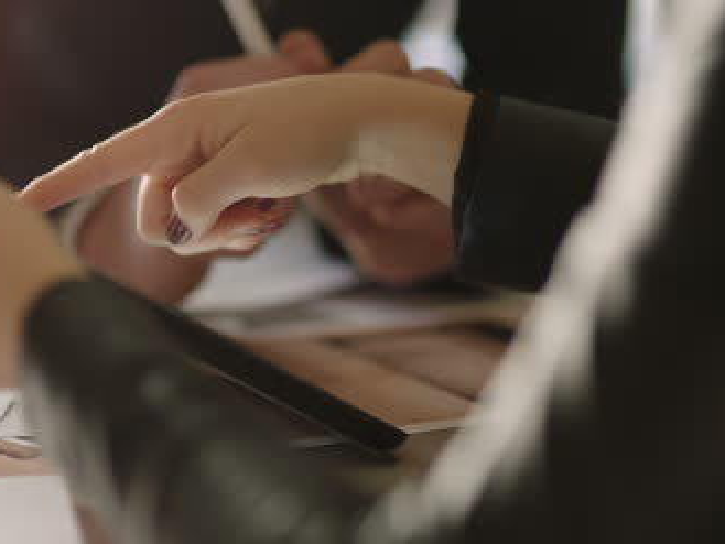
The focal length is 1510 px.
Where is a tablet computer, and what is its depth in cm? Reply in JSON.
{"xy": [263, 375], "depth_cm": 73.0}
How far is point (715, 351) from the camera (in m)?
0.47
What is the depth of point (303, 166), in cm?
80.1
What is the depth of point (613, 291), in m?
0.48
